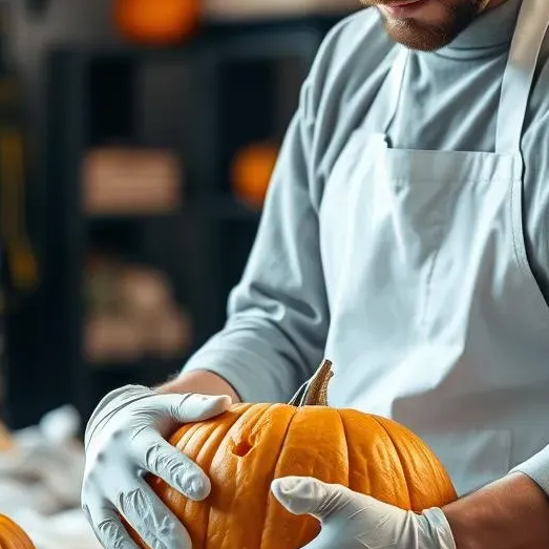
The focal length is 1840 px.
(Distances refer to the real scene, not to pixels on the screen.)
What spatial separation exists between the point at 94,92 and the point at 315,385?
4.00 metres

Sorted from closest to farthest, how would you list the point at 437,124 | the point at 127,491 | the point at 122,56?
1. the point at 127,491
2. the point at 437,124
3. the point at 122,56

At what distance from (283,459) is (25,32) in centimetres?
407

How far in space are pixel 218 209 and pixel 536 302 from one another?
355 cm

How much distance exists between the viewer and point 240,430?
153 cm

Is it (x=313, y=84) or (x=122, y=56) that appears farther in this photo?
(x=122, y=56)

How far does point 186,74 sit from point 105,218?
664mm

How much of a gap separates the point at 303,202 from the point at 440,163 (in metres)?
0.23

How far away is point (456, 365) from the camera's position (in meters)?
1.75

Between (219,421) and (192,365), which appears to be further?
(192,365)

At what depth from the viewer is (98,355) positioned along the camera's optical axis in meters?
5.19

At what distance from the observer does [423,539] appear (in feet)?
4.77

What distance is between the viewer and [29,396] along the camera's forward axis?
5347 mm

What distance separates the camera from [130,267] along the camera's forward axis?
212 inches

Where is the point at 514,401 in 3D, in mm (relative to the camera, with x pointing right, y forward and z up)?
(229, 1751, -121)

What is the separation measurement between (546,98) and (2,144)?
143 inches

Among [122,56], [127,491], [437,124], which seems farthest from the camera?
[122,56]

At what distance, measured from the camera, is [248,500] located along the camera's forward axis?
4.88 ft

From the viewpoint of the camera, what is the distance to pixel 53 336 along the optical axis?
5281 mm

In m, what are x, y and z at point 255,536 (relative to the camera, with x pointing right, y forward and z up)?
(-0.02, 1.48, -0.21)

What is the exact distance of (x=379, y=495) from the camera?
1.49 meters

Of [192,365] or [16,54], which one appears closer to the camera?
[192,365]

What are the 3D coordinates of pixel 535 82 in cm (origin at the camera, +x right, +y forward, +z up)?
(25, 174, 18)
